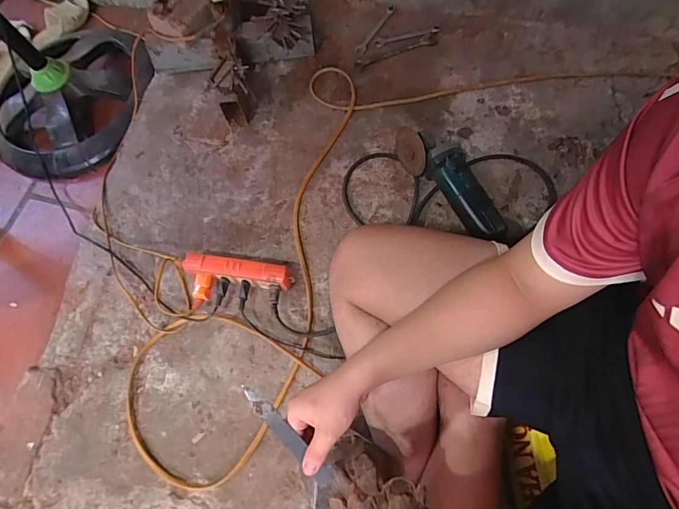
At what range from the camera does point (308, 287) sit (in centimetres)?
74.7

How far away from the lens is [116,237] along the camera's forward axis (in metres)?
0.795

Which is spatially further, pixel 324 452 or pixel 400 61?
pixel 400 61

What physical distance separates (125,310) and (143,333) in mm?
61

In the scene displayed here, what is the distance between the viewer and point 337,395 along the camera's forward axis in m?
0.435

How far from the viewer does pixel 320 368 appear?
27.60 inches

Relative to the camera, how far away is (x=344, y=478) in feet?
1.654

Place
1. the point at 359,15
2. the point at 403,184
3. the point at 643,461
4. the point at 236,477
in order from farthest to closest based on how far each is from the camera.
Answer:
the point at 359,15
the point at 403,184
the point at 236,477
the point at 643,461

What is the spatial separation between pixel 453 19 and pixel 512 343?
0.748 metres

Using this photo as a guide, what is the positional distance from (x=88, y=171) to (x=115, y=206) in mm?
209

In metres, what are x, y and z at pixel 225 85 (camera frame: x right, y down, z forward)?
(-0.218, -0.323, 0.758)

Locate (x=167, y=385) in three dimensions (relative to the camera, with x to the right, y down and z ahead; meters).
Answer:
(-0.305, 0.232, 0.705)

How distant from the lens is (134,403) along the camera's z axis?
69.7 centimetres

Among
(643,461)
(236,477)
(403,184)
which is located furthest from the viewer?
(403,184)

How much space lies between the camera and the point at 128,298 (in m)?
0.761

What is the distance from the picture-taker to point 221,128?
84.6 cm

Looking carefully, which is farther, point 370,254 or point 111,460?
point 111,460

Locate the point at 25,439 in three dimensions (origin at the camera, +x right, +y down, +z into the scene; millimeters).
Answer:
(-540, 318, 684)

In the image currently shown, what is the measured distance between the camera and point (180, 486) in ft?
2.144

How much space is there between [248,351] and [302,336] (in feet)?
0.337

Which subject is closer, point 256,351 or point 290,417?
point 290,417

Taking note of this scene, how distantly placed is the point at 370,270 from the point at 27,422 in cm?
66.1

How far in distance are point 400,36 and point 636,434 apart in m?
0.825
